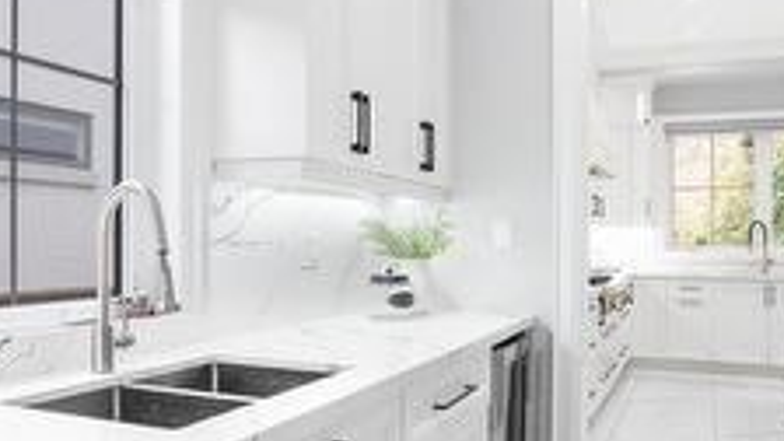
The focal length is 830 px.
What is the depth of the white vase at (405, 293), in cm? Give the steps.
Edges: (408, 260), (408, 319)
Physical size ≈ 22.9 cm
Apparent size = 319 - 260 = 59 px
Distance = focal length · physical size / apparent size = 830 · 22.9 / 59 = 322.2 cm
